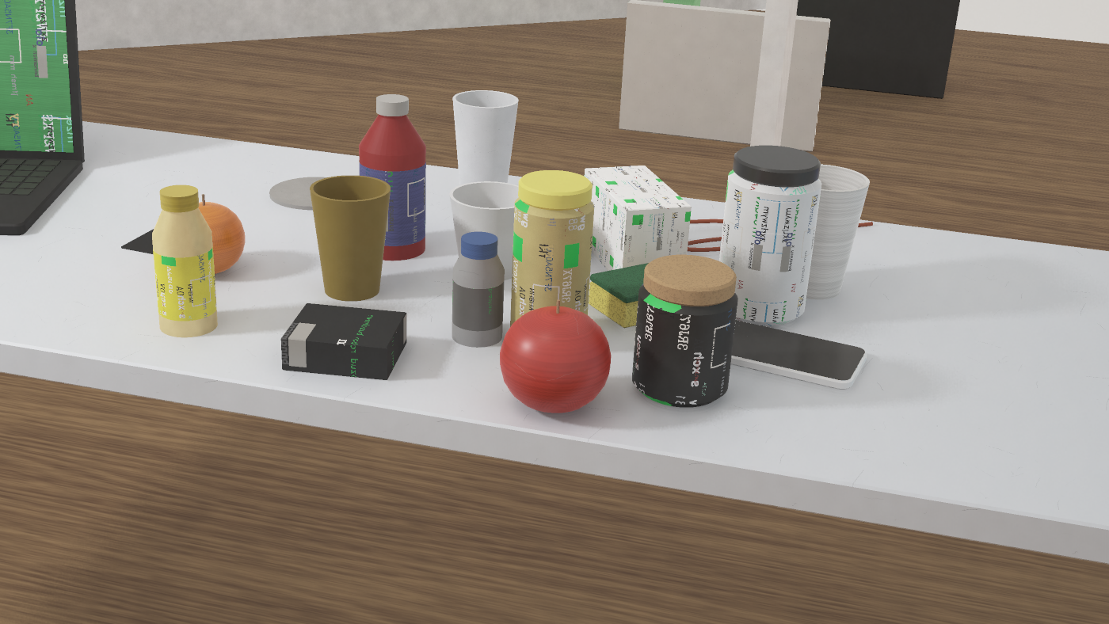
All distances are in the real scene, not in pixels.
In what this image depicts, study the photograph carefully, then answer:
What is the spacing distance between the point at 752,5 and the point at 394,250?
4575 millimetres

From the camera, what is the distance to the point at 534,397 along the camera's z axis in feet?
3.188

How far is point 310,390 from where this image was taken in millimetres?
1018

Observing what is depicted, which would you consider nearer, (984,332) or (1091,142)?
(984,332)

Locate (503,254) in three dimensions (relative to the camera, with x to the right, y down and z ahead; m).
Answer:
(-0.047, -0.053, 1.216)

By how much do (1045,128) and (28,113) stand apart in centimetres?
338.8

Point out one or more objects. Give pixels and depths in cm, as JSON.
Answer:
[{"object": "bottle", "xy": [401, 169], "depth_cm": 122.8}, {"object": "cup", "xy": [351, 234], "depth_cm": 114.0}]

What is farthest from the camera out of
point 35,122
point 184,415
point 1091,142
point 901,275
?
point 1091,142

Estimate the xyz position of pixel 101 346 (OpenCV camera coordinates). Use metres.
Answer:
(-0.366, 0.028, 1.070)

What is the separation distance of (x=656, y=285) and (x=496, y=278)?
15.4 cm

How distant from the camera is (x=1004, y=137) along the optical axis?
3.972m

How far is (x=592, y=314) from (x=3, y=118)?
0.718 m

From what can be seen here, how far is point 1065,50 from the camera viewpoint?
16.828 ft

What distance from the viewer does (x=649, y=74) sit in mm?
3767

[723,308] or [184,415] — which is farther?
[184,415]

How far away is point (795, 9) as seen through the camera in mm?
3034

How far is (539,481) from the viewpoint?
6.791 ft

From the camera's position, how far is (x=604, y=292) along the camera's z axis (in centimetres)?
116.3
